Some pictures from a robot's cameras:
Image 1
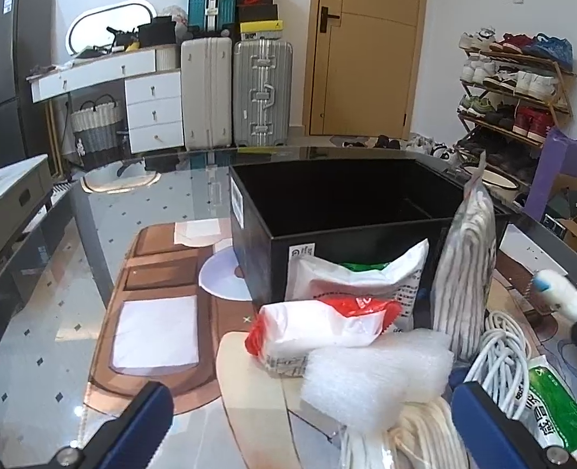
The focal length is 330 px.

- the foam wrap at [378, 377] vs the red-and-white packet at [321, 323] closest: the foam wrap
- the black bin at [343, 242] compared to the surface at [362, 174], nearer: the black bin at [343, 242]
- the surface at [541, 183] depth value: 118.4 centimetres
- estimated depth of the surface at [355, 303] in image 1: 14.5 centimetres
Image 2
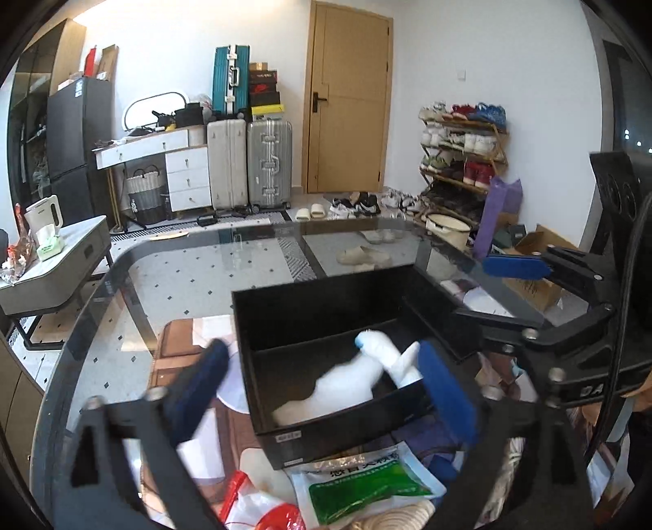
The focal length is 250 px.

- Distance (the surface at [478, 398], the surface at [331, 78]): 265.1 centimetres
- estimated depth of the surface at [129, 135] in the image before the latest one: 184.5 centimetres
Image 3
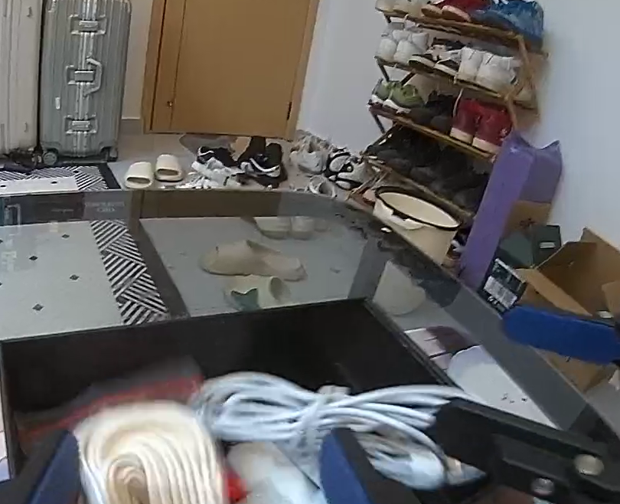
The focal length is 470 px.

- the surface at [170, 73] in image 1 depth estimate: 172.7 centimetres
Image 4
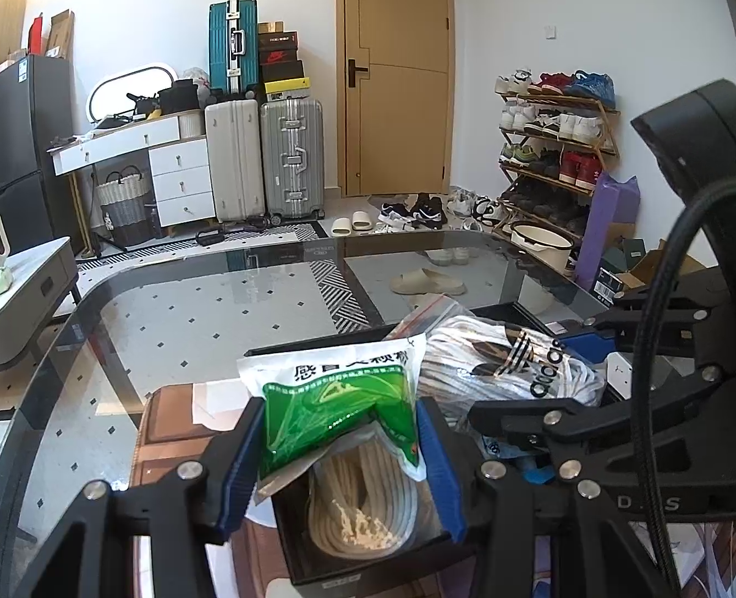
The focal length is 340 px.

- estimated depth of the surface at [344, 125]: 218.7 centimetres
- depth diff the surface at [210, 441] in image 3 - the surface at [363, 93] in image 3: -217.7 centimetres
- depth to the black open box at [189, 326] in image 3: 18.4 centimetres
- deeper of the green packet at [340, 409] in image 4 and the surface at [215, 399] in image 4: the surface at [215, 399] in image 4
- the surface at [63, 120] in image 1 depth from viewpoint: 188.4 centimetres
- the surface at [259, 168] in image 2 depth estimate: 174.9 centimetres
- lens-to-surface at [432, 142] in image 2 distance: 149.0 centimetres
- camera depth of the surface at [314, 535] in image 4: 9.6 centimetres
